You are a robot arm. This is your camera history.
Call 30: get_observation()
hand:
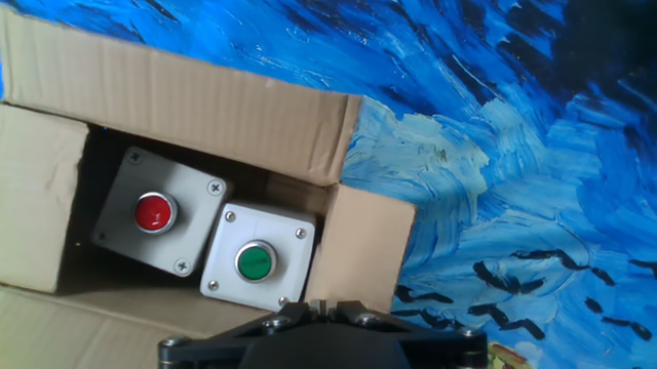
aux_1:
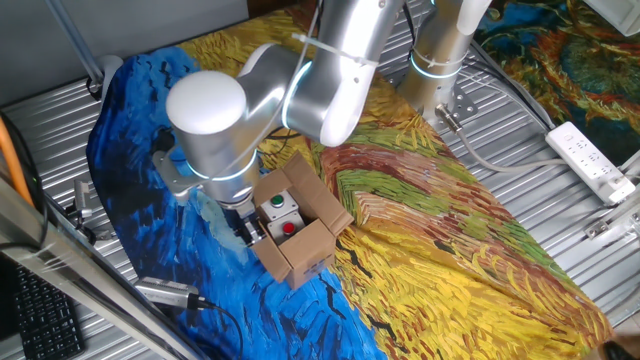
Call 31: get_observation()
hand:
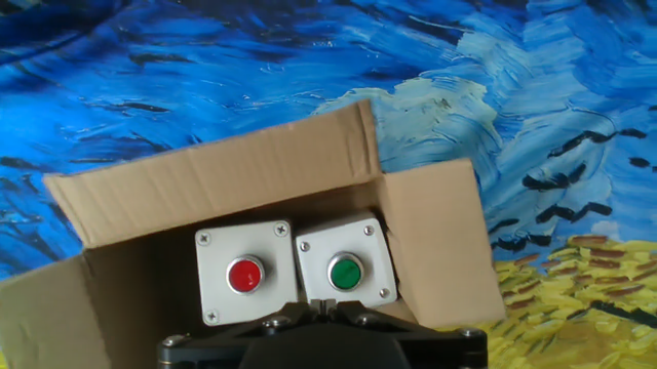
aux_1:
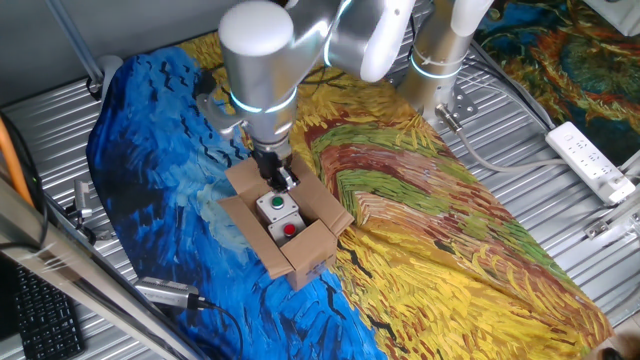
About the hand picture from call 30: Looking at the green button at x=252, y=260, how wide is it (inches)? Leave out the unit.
1.1
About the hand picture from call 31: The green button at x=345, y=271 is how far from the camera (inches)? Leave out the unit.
14.1
